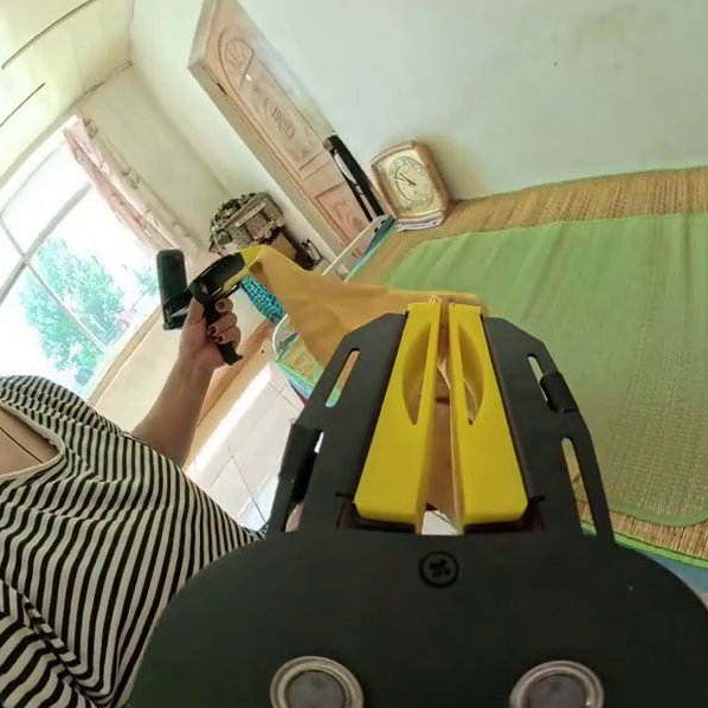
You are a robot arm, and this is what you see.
Is the surface at (552, 324) more distant from the camera than 100 centimetres? Reply YES or NO.
Answer:
NO
Is the surface at (323, 418) more distant from the camera than 6 centimetres? Reply YES or NO.
Answer:
YES
Is the surface at (375, 443) more distant from the camera than 4 centimetres? Reply YES or NO.
Answer:
YES
Is the surface at (436, 220) more distant from the camera than 50 centimetres? Reply YES or NO.
Answer:
YES
Is the surface at (285, 133) more distant from the camera than 80 centimetres? Reply YES or NO.
Answer:
YES
Is the surface at (333, 188) more distant from the camera than 130 centimetres? Reply YES or NO.
Answer:
YES
